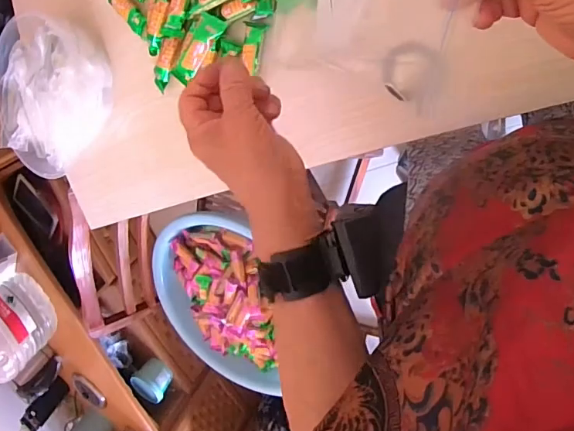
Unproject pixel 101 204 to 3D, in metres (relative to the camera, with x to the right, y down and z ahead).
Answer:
(-0.301, -0.010, 0.715)

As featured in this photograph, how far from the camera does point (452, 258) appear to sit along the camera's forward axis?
0.964 feet

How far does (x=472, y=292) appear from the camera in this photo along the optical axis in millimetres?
232

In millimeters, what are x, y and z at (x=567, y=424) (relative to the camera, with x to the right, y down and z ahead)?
(104, 89, 154)

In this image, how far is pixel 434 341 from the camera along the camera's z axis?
0.234m

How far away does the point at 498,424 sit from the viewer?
16.4cm

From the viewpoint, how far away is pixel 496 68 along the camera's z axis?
0.439 metres

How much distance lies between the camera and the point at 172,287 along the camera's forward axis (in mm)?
1057

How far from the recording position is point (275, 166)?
328mm

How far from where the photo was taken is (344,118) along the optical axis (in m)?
0.504

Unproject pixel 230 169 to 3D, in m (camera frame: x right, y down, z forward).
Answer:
(-0.041, -0.032, 0.339)

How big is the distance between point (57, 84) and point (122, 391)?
3.643 ft

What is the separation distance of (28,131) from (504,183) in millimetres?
652

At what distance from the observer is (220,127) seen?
33.7 centimetres
